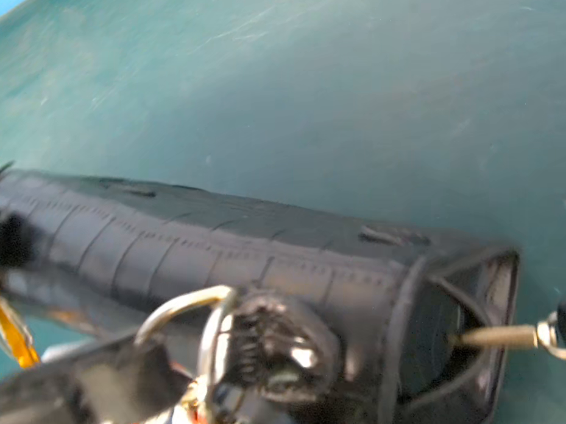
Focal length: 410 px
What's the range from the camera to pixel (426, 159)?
225 millimetres
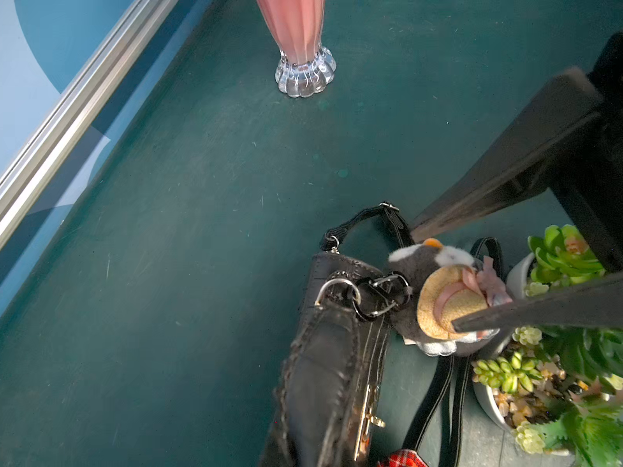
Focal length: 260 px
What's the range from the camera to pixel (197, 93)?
428 millimetres
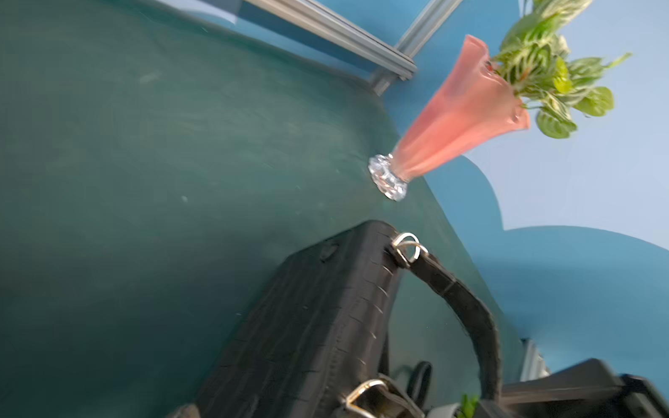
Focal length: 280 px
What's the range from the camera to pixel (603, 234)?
520 millimetres
